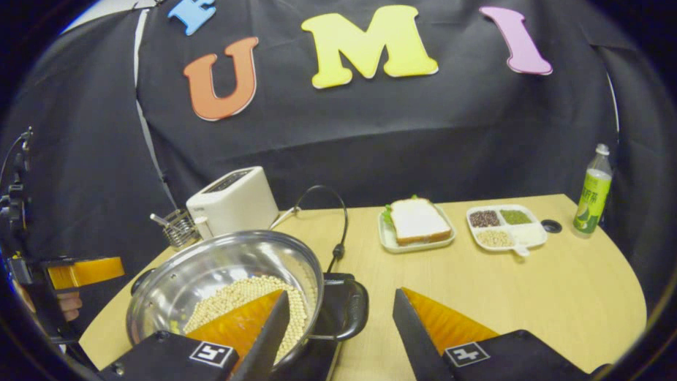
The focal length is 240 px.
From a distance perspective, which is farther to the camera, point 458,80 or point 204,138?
point 204,138

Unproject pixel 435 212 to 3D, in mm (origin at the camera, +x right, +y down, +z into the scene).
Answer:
(204, 51, 463)

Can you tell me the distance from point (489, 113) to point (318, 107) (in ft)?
1.635

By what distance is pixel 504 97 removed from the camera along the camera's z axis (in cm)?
50.0

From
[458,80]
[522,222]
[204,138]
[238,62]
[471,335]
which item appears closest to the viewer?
[471,335]

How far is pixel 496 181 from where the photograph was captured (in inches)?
24.02

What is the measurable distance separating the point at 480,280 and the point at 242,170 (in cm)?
62.6

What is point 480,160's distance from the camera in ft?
1.968

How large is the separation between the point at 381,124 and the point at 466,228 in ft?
1.274

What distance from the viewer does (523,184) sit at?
0.586 meters

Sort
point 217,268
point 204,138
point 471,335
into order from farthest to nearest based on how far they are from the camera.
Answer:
1. point 204,138
2. point 217,268
3. point 471,335

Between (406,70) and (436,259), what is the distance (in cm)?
55.3

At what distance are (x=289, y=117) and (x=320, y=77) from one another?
0.164 m

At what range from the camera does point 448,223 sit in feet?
1.457

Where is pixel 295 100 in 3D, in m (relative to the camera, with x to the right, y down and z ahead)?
(-0.127, -0.306, 0.649)

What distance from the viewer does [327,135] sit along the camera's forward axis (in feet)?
2.210

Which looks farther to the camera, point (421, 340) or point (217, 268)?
point (217, 268)

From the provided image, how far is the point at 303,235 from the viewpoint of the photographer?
0.528 metres

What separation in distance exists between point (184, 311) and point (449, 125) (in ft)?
2.468

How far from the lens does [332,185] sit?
0.731 m

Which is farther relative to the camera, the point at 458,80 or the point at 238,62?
the point at 238,62

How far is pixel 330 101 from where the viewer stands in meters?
0.636

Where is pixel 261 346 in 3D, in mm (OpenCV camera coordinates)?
(-35, 77, 78)
